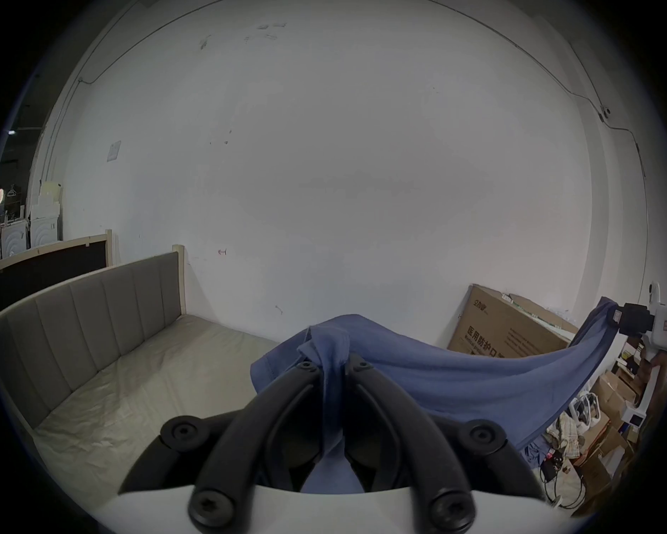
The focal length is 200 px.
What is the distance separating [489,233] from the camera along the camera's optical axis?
0.79m

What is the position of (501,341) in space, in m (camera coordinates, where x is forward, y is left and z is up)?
(0.574, -0.656, -0.289)

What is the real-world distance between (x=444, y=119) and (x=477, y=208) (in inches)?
17.97

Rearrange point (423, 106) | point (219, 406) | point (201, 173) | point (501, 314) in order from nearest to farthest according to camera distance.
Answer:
point (219, 406) → point (501, 314) → point (423, 106) → point (201, 173)

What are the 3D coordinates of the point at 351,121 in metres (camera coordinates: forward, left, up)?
(0.739, -0.078, 0.644)

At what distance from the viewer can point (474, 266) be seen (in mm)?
837

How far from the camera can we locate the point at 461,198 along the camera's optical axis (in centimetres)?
77.4

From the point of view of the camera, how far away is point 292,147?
0.78 meters

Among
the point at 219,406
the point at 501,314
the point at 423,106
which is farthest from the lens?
the point at 423,106

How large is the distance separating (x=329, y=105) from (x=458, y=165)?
65.1 cm

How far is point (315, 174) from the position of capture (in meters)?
0.80

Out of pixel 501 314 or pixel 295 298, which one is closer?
pixel 501 314

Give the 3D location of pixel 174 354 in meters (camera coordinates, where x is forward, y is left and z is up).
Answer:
(0.624, 0.675, -0.371)

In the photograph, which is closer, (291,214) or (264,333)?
(291,214)

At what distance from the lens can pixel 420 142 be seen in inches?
29.04

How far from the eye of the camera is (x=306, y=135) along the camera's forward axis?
0.76 metres

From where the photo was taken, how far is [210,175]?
815 mm

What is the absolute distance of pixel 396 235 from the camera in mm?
837

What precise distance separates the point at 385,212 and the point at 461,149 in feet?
1.68

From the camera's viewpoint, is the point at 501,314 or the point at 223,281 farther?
the point at 223,281

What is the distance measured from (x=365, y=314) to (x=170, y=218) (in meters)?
1.18

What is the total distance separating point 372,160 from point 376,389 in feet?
2.88

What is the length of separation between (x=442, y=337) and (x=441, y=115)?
3.696ft
